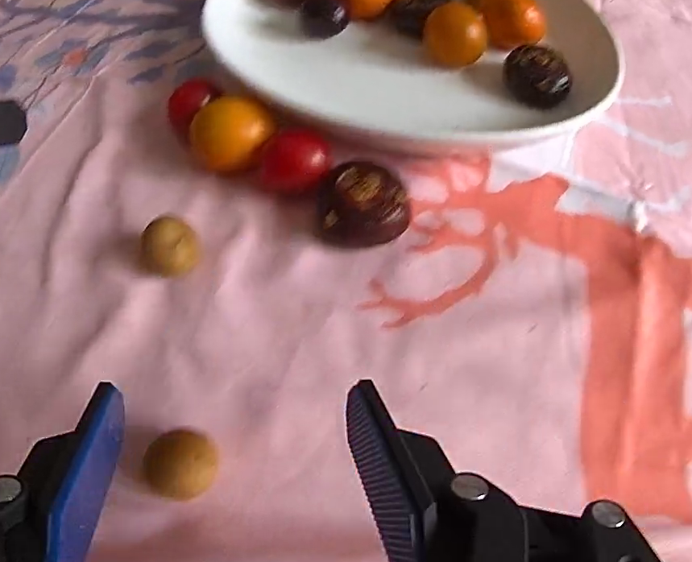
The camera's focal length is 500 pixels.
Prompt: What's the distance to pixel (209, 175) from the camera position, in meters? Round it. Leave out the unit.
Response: 0.23

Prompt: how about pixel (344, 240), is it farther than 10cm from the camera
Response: yes

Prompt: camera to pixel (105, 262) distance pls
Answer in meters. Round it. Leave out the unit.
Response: 0.20

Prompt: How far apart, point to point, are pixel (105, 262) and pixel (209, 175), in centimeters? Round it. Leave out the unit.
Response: 7

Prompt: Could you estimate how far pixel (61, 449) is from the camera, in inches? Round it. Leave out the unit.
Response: 3

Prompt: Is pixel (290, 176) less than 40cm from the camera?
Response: yes

